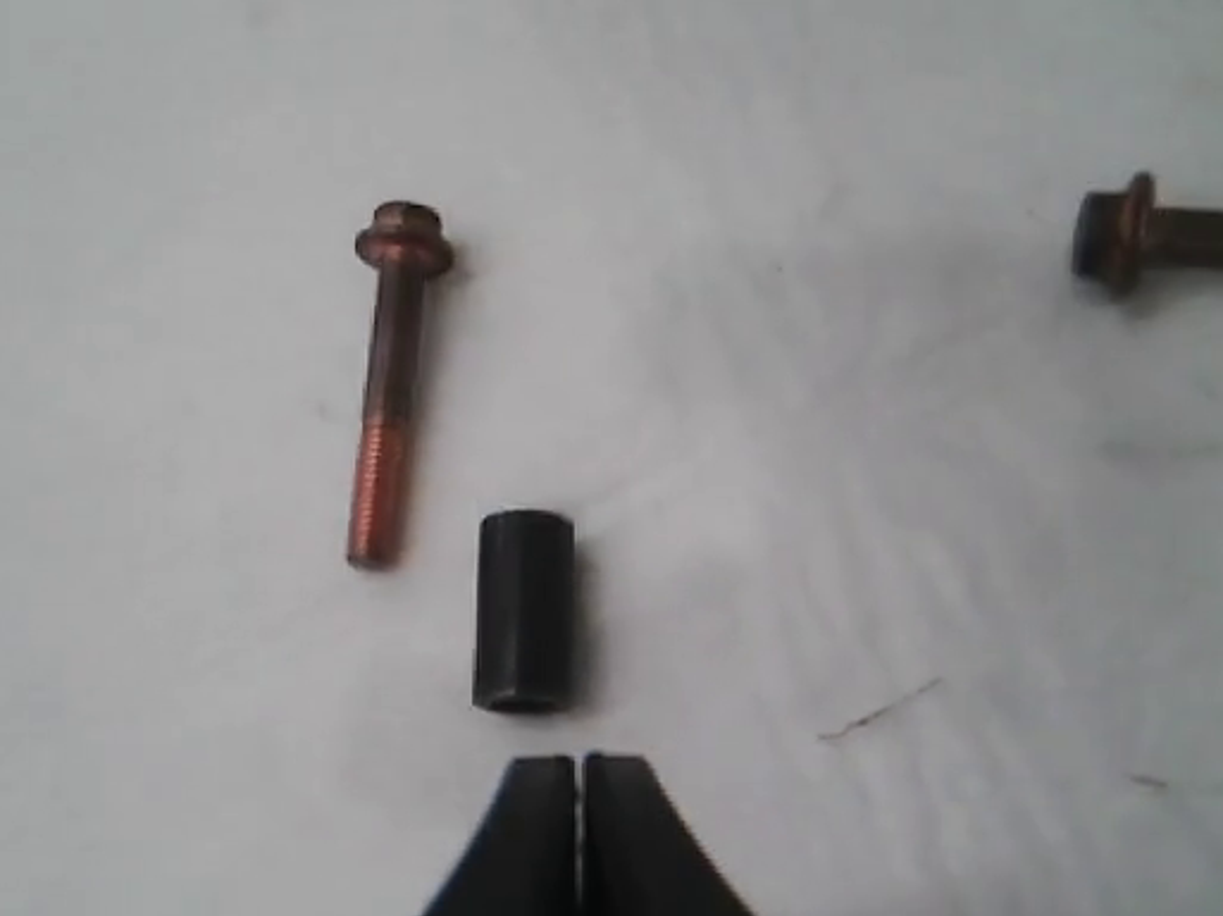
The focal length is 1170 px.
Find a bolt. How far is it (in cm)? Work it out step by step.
Position in the image: (406, 249)
Edge pixels: (396, 555), (405, 204)
Apparent size = sqrt((405 - 396)^2 + (555 - 204)^2) = 351 px
Physical size: about 7.2 cm
Distance = focal length * physical size / apparent size = 1170 * 7.2 / 351 = 24.0 cm
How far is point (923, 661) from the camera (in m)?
0.202
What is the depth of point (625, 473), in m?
0.228
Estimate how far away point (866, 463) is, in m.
0.215
